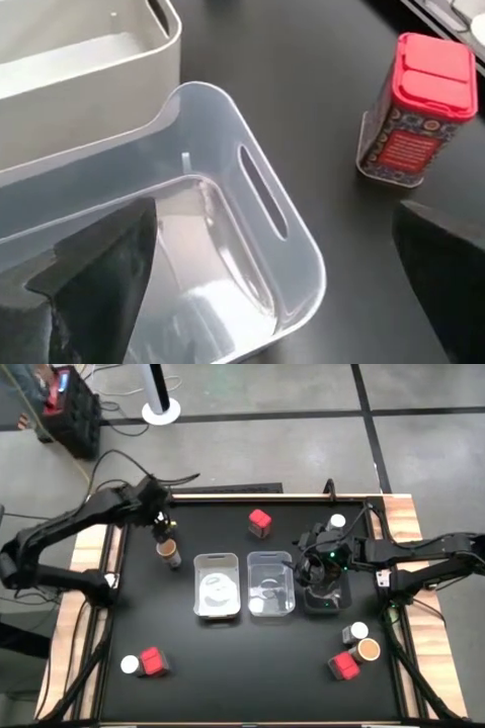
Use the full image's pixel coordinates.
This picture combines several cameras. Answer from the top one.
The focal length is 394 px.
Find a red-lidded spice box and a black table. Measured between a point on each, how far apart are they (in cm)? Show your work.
Red-lidded spice box: pixel (417, 109), depth ≈ 22.0 cm
Black table: pixel (332, 61), depth ≈ 35.7 cm
Difference in the image plane ≈ 5.9 cm
Depth difference = 35.7 - 22.0 = 13.7 cm
Total distance = √(difference in the image plane² + depth difference²) = √(5.9² + 13.7²) = 14.9 cm
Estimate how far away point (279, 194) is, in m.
0.181
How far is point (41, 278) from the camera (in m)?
0.061
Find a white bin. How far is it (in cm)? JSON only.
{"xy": [29, 61], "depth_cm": 33.6}
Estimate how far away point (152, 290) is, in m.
0.232
